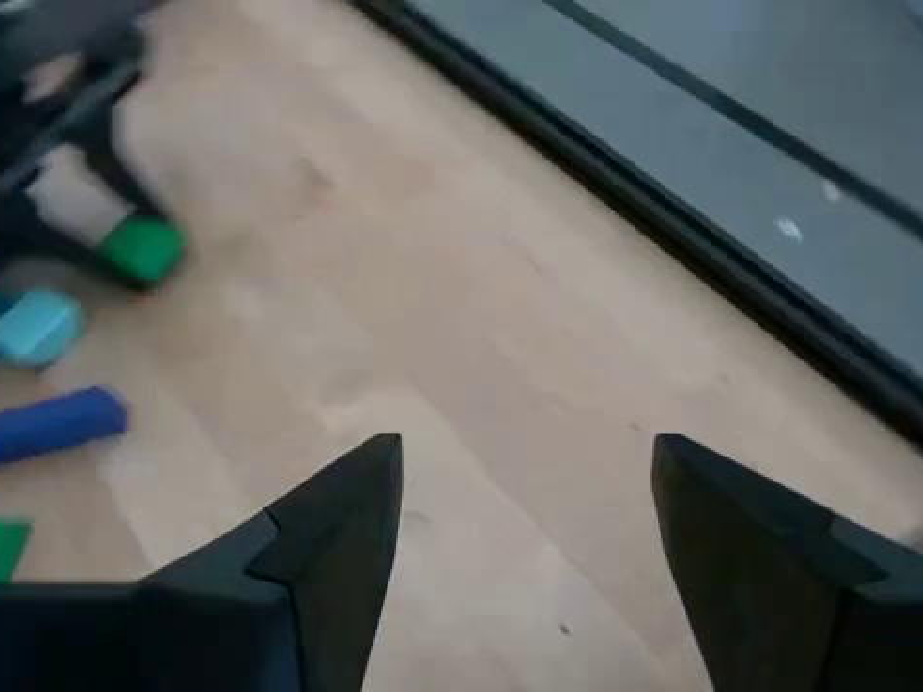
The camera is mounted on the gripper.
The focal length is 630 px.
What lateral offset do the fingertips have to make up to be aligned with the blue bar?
8 in left.

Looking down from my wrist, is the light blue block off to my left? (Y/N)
Y.

